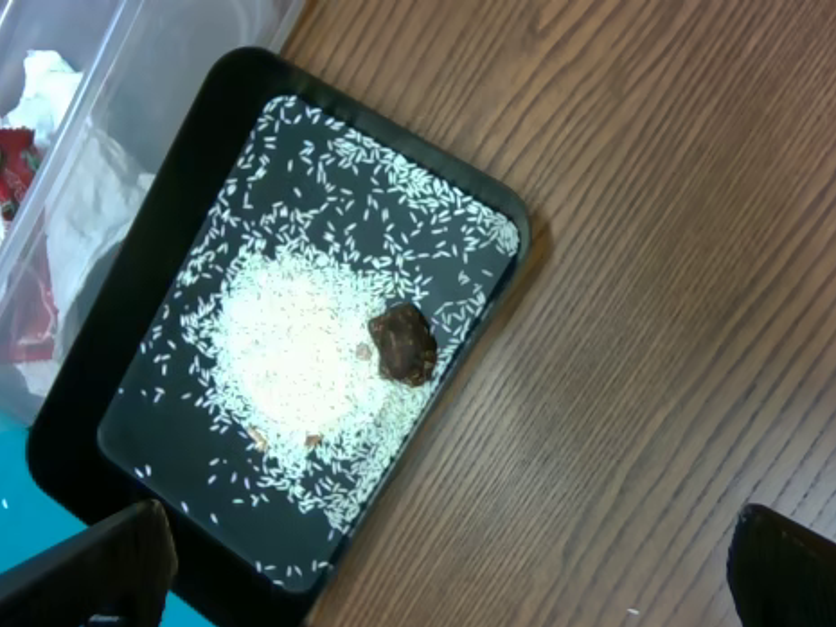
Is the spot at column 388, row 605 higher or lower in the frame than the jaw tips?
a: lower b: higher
a
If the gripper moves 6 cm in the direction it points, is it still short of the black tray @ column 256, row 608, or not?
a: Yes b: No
a
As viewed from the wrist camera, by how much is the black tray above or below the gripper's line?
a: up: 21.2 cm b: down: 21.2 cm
b
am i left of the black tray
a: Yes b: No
b
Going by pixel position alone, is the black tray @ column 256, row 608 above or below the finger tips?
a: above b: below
b
